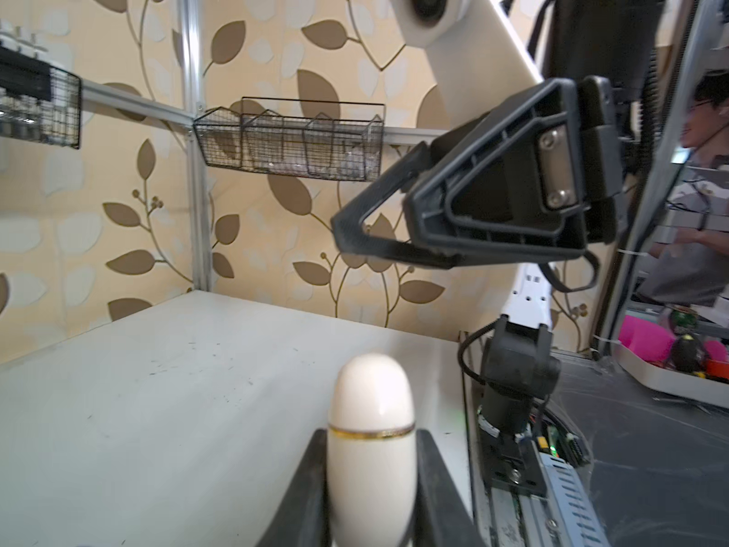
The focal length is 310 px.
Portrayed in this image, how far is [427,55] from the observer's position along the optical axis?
0.517 ft

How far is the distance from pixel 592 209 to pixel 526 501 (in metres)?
0.343

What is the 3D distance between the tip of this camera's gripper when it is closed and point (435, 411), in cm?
41.0

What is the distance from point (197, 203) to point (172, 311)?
28.5 centimetres

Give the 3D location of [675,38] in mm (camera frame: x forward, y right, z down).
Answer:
(525, 552, -390)

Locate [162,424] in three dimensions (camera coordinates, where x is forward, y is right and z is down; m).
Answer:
(0.400, -0.259, 0.181)

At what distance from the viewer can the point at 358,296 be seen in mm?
798

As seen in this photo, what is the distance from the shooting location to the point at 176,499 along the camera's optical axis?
31.1 centimetres

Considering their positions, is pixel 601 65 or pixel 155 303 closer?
pixel 601 65

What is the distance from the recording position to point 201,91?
779 millimetres

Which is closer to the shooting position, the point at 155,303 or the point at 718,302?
the point at 155,303

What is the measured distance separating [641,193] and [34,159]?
3.515 ft

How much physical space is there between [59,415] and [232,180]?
0.586 m

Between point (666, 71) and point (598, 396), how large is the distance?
22.13 inches

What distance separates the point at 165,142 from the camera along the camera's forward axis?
2.426 ft

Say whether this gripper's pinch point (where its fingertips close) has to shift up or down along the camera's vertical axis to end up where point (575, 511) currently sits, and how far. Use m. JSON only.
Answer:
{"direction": "down", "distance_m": 0.191}

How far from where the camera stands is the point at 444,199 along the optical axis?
0.096 m

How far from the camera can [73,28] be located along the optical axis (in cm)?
54.4

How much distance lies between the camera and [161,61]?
70.4 cm

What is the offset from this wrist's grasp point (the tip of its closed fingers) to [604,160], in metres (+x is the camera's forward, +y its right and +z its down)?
(0.021, 0.091, -0.092)

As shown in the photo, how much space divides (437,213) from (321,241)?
0.713 m

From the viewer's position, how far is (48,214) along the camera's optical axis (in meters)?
0.546

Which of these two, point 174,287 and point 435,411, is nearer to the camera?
point 435,411

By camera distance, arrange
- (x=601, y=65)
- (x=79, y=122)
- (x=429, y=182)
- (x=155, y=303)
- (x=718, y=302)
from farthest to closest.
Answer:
(x=718, y=302)
(x=155, y=303)
(x=79, y=122)
(x=601, y=65)
(x=429, y=182)

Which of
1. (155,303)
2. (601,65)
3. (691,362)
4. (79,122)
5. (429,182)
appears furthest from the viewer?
(155,303)

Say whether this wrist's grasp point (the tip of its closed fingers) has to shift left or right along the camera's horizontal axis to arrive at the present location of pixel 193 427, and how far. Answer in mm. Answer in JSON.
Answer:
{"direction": "left", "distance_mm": 221}

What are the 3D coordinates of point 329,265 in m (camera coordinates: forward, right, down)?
(0.802, -0.091, -0.018)
